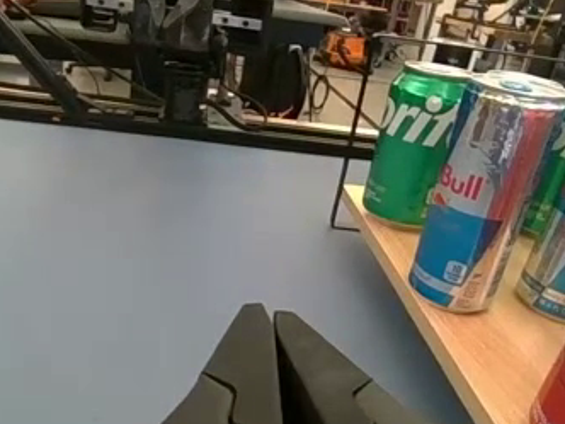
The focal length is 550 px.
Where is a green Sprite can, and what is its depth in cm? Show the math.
Position in the image: (428, 85)
Endpoints: (393, 222), (434, 63)
Size in the image = √((434 − 393)² + (222 − 63)²) = 164 px
Physical size ≈ 11.6 cm
Depth = focal length × physical size / size in the image = 550 × 11.6 / 164 = 38.9 cm
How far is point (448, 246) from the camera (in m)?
0.318
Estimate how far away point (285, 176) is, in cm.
59.9
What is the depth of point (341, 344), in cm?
33.6
